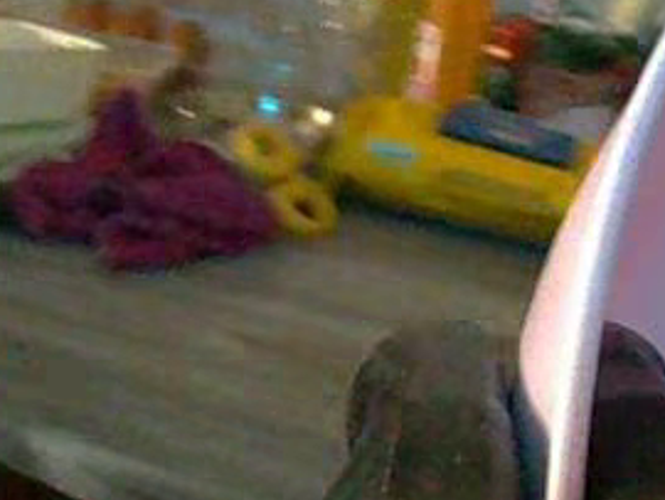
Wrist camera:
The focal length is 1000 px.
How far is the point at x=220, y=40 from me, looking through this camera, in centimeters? 96.4 cm
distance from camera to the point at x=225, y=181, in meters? 0.522 m
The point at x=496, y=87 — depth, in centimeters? 80.6 cm
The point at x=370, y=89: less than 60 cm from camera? no
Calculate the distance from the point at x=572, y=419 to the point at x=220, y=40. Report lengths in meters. 0.931 m
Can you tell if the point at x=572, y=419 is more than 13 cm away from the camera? no
